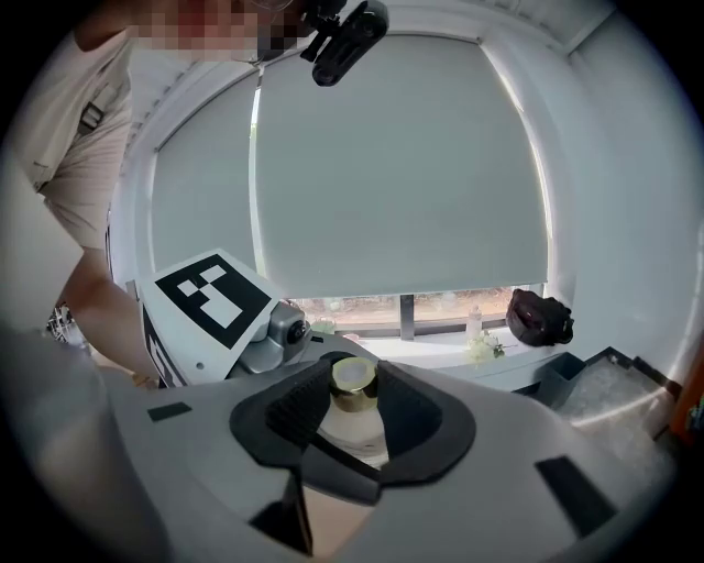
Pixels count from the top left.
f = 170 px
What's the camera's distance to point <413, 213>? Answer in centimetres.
About 76.7 centimetres.
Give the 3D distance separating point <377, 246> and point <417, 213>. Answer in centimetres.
It's about 26.0 centimetres.
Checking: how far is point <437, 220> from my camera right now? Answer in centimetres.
75.1 centimetres.
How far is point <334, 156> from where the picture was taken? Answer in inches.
Depth: 30.8 inches.
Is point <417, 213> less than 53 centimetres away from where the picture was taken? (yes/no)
no
